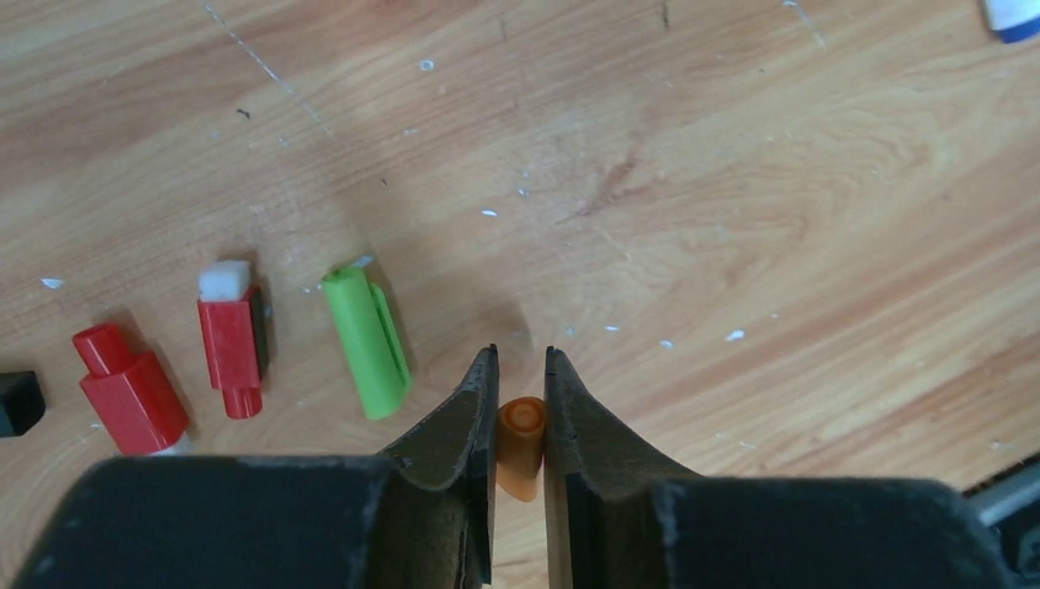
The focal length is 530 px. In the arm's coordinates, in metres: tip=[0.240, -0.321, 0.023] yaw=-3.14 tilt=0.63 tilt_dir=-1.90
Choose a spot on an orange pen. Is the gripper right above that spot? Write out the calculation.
Orange pen: at (521, 414)
Where the gripper would land: (514, 344)
Offset right in the image ≈ -0.007 m
Offset up in the image ≈ -0.002 m
Image right, in the arm's axes = (cos(yaw), sin(yaw)) = (cos(-3.14), sin(-3.14)) = (-1.000, -0.002)
Image up, in the arm's axes = (-sin(yaw), cos(yaw)) = (0.002, -1.000)
Move = offset right × image right + offset up × image up = -0.007 × (-1.000, -0.002) + (-0.002) × (0.002, -1.000) = (0.007, 0.002) m
Target = tip + move = (0.240, -0.321) + (0.007, 0.002) = (0.247, -0.319) m
Distance to move = √(0.007² + 0.002²) = 0.007 m
Lined up (within 0.02 m)? 0.007 < 0.02, so yes
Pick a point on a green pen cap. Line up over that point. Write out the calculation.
Green pen cap: at (373, 350)
Where the gripper would land: (514, 344)
Offset right in the image ≈ -0.041 m
Offset up in the image ≈ 0.005 m
Image right, in the arm's axes = (cos(yaw), sin(yaw)) = (cos(-3.14), sin(-3.14)) = (-1.000, -0.002)
Image up, in the arm's axes = (-sin(yaw), cos(yaw)) = (0.002, -1.000)
Move = offset right × image right + offset up × image up = -0.041 × (-1.000, -0.002) + 0.005 × (0.002, -1.000) = (0.041, -0.005) m
Target = tip + move = (0.240, -0.321) + (0.041, -0.005) = (0.281, -0.326) m
Distance to move = √(0.041² + (-0.005)²) = 0.041 m
Already lined up (within 0.02 m)? 0.041 ≥ 0.02, so no
